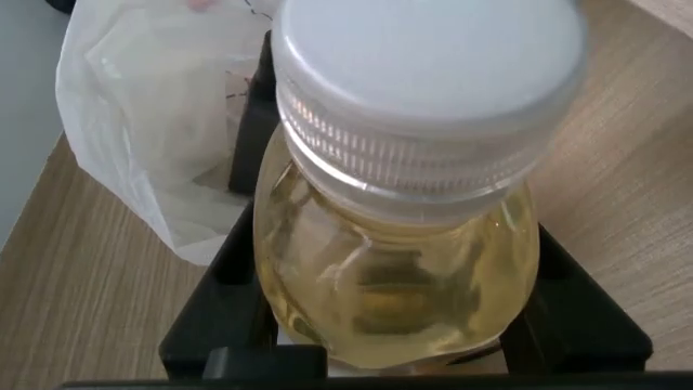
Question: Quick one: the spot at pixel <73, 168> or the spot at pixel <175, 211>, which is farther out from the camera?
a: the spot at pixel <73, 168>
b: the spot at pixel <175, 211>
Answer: a: the spot at pixel <73, 168>

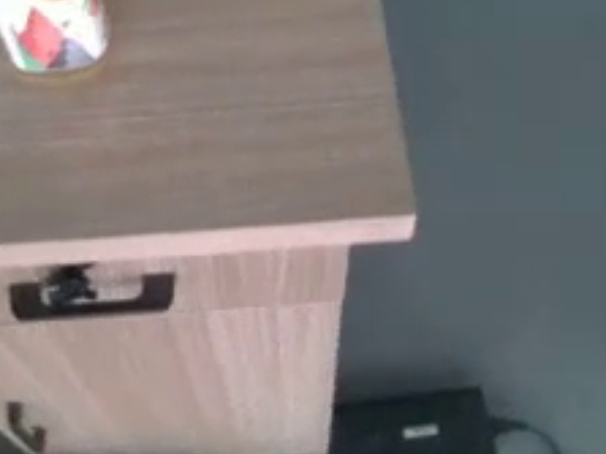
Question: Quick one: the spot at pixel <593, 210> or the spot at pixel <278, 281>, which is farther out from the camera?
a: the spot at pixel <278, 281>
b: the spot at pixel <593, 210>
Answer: b: the spot at pixel <593, 210>

